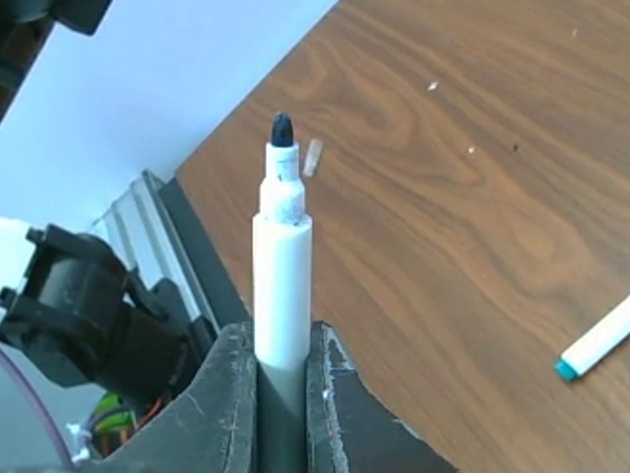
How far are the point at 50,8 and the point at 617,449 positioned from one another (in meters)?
0.299

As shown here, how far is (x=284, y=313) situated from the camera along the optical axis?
117 mm

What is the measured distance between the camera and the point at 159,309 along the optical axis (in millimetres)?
604

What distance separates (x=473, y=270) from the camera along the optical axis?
0.448 metres

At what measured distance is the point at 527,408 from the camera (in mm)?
376

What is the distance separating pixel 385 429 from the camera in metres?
0.091

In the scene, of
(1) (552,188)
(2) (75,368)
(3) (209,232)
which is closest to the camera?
(1) (552,188)

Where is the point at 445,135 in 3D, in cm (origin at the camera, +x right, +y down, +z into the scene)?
(9.1, -7.1, 53.5)

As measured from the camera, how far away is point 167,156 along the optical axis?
0.797 m

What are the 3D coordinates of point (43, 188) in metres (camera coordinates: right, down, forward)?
(-0.281, -0.049, 0.769)

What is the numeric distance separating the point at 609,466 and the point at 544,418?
4.0 cm

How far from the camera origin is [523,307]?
41.2 centimetres

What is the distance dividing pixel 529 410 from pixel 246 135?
42.9 centimetres

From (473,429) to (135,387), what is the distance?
253mm

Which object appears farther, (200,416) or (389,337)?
(389,337)

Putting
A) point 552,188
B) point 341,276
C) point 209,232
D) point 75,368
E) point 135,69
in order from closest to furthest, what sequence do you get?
1. point 552,188
2. point 75,368
3. point 341,276
4. point 209,232
5. point 135,69

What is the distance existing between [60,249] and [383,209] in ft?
0.724

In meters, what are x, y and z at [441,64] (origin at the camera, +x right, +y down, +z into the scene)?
(0.096, -0.132, 0.583)

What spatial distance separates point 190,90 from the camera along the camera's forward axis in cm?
77.2

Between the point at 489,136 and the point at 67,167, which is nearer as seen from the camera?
the point at 489,136

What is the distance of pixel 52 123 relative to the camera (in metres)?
0.740

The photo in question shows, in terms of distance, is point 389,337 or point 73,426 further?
point 73,426

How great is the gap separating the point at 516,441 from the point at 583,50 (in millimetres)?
262
